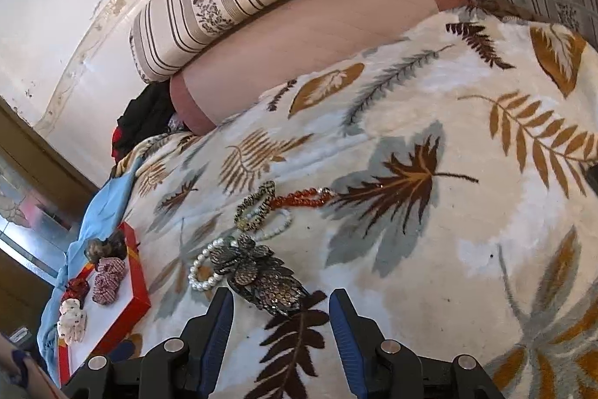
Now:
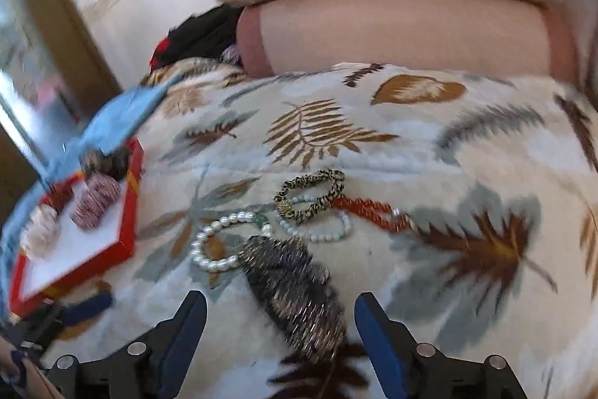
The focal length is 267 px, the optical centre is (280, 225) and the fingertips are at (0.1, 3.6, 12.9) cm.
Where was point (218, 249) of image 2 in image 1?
[206, 273]
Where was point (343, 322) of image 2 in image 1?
[298, 281]
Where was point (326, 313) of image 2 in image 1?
[285, 282]
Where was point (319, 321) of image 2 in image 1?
[282, 288]
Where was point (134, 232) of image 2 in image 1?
[145, 290]
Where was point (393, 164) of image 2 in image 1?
[312, 157]
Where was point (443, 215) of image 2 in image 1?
[358, 176]
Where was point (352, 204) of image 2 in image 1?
[286, 199]
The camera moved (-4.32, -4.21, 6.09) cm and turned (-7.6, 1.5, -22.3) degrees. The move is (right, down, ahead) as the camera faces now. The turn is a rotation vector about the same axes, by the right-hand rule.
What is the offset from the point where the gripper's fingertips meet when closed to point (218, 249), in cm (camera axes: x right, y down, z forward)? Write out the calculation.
In image 1: (206, 273)
Lens distortion: small
Without the rotation = (206, 273) rotated by (7.6, -1.5, 22.3) degrees = (193, 205)
Shift in y = 205 - 249 = -44 px
Pixels from centre = 205 - 225 = -20 px
Depth = (focal length * move down - pixels from centre * move ahead) / shift = (267 * (-4.21) - (-20) * 6.09) / (-44) = (-1124.07 - (-121.8)) / (-44) = -1002.27 / (-44) = 22.8 cm
Right of the camera = (x - centre x) * depth / focal length = (218 - 280) * 22.8 / 267 = -5.3 cm
Down from the camera = (y - centre y) * depth / focal length = (249 - 225) * 22.8 / 267 = 2.0 cm
From the fingertips = (right, down, depth) - fingertips = (-5.3, 2.0, 22.8) - (0.1, 3.6, 12.9) = (-5.4, -1.6, 9.9) cm
Between the fingers? no
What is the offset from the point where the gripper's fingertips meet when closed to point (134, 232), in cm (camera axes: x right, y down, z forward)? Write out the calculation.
In image 1: (145, 290)
Lens distortion: large, but it has little effect on this depth
Without the rotation = (145, 290) rotated by (7.6, -1.5, 22.3) degrees = (130, 198)
Shift in y = 198 - 232 = -34 px
Pixels from centre = 198 - 225 = -27 px
Depth = (focal length * move down - pixels from centre * move ahead) / shift = (267 * (-4.21) - (-27) * 6.09) / (-34) = (-1124.07 - (-164.43)) / (-34) = -959.64 / (-34) = 28.2 cm
Right of the camera: about -17.3 cm
Down from the camera: about 0.9 cm
From the fingertips = (right, down, depth) - fingertips = (-17.3, 0.9, 28.2) - (0.1, 3.6, 12.9) = (-17.4, -2.7, 15.3) cm
Between the fingers? no
